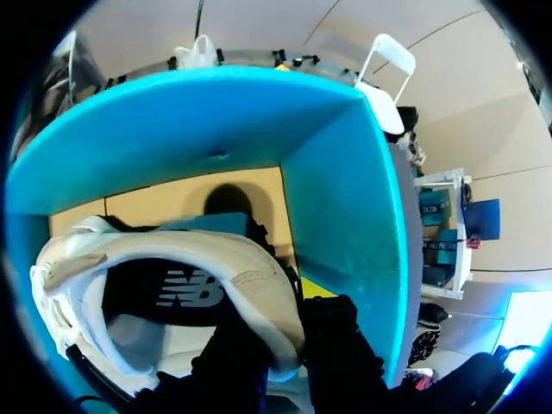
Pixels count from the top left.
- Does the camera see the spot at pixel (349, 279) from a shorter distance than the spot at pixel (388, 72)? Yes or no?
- Yes.
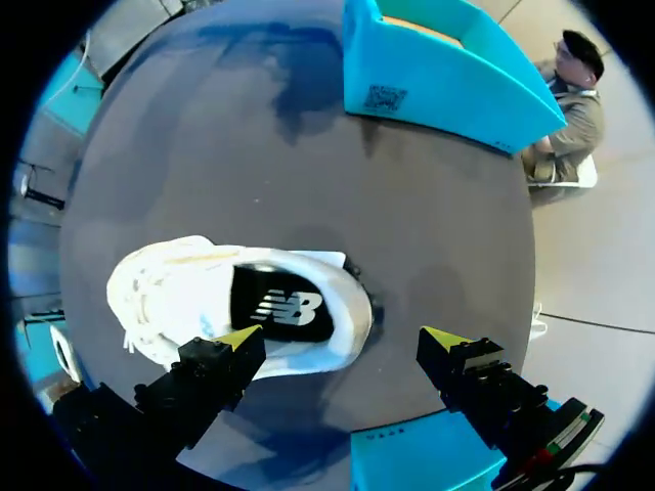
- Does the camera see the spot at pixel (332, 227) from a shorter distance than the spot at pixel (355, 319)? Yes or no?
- No.
